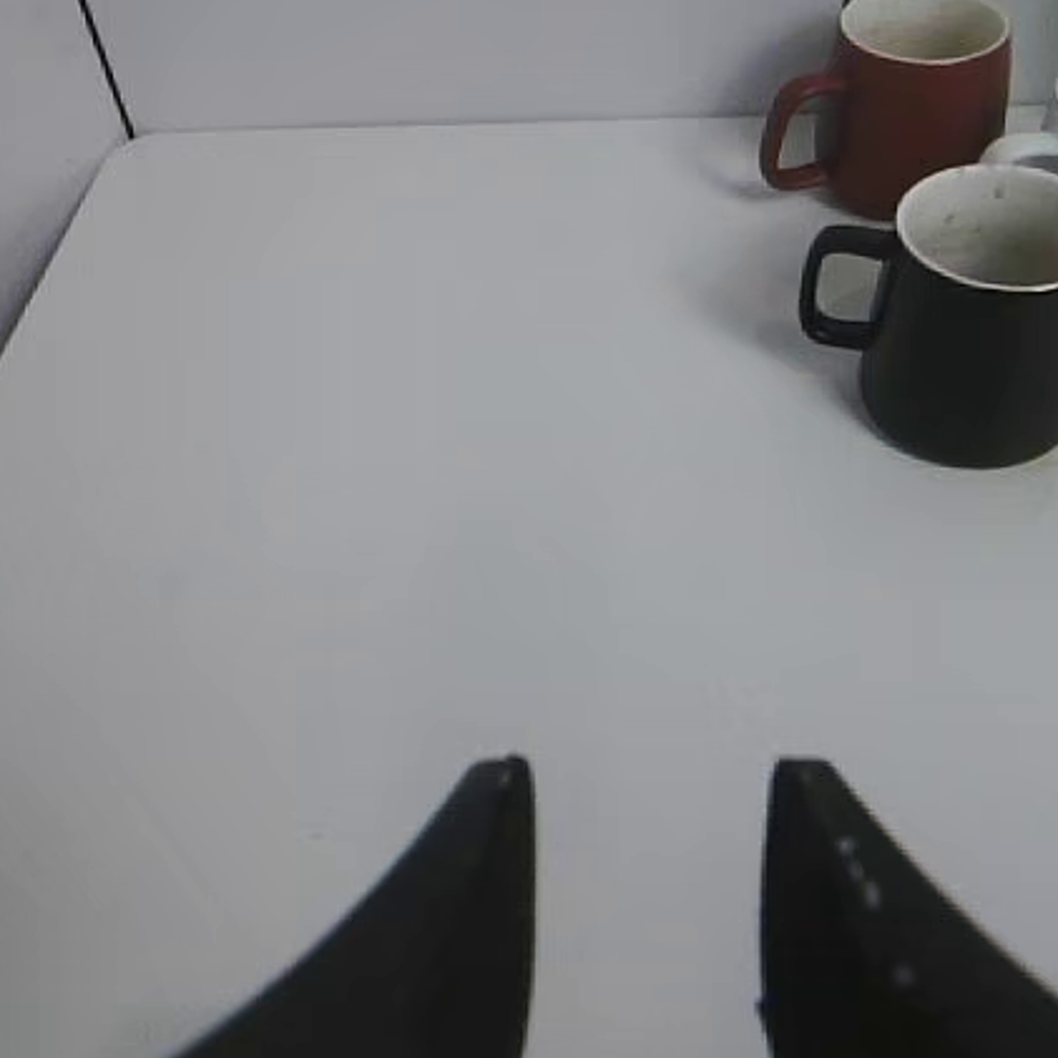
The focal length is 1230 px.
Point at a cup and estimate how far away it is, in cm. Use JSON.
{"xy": [916, 76], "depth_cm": 55.6}
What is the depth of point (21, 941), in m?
0.36
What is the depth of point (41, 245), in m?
0.63
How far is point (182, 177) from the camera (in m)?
0.66
